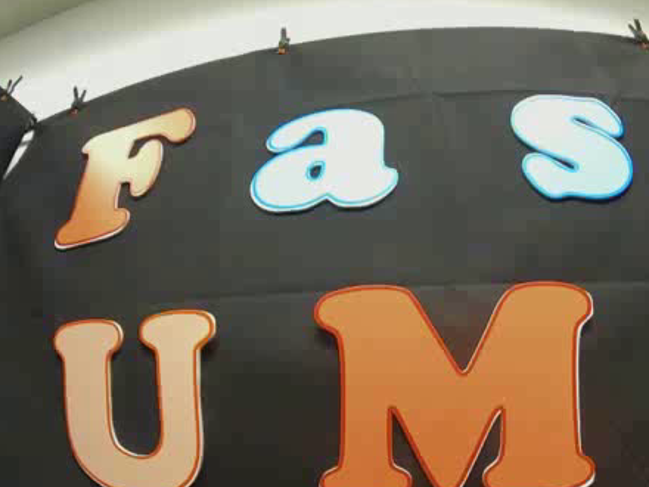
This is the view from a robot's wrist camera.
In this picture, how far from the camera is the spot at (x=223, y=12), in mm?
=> 958 mm
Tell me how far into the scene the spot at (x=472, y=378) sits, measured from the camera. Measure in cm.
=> 55.3 cm
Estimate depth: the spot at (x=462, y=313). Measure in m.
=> 0.591 m
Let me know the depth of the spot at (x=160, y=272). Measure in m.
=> 0.707 m
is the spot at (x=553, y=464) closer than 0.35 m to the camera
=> No
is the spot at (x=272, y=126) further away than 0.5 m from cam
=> Yes
